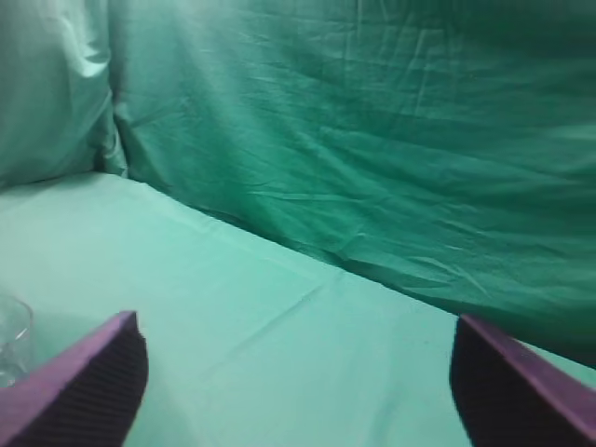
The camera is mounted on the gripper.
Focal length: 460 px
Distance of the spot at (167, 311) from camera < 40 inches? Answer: yes
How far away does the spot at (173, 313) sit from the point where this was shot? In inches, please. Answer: ~19.7 inches
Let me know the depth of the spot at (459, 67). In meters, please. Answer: ~0.462 meters
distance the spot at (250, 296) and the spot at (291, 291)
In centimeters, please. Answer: ~4.9 centimeters
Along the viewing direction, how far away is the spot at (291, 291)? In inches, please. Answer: ~21.6 inches
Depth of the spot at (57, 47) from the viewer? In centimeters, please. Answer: ~73.1 centimeters
